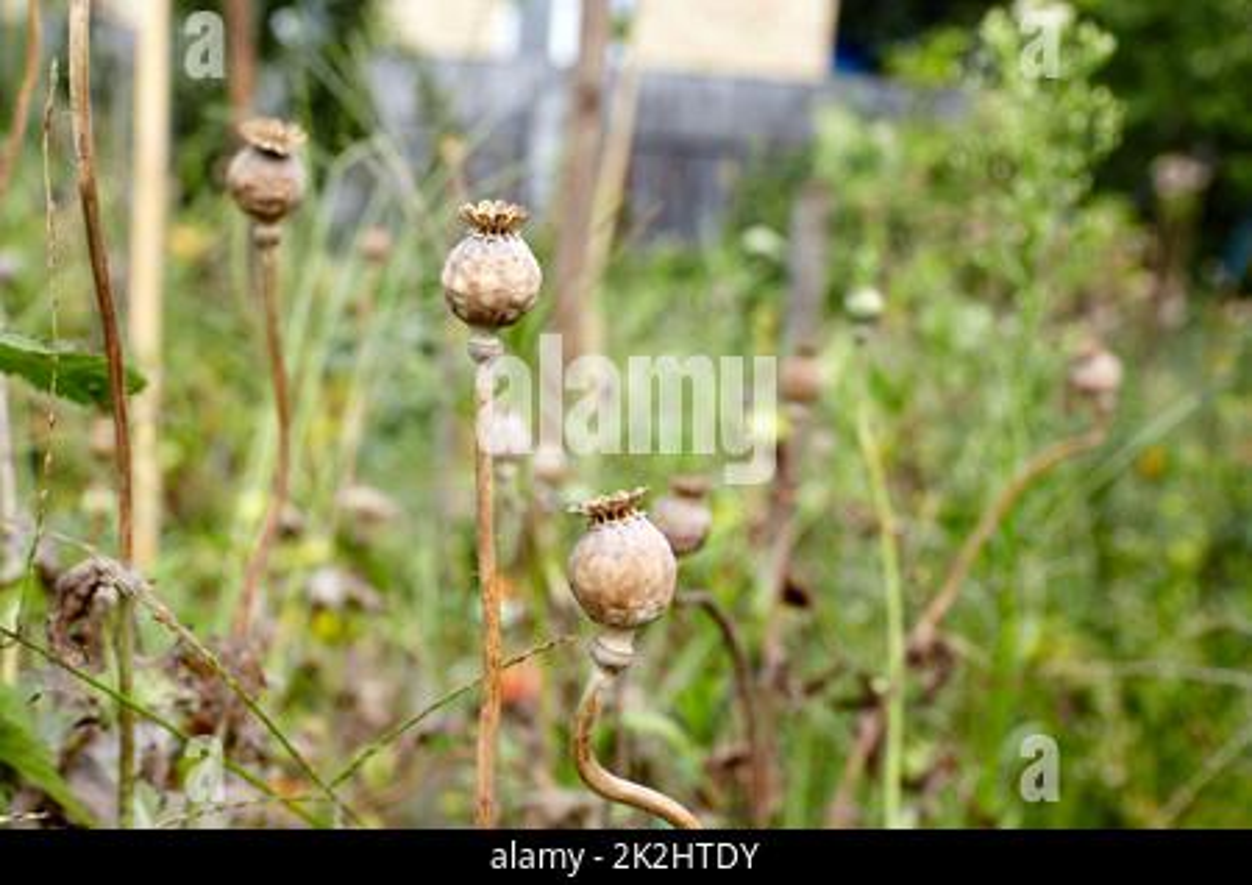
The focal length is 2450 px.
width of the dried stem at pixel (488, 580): 0.6 centimeters
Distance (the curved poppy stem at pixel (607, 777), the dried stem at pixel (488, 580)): 8.4 centimeters
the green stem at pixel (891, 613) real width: 0.6 centimeters
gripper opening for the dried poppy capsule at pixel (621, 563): 3.6 centimeters
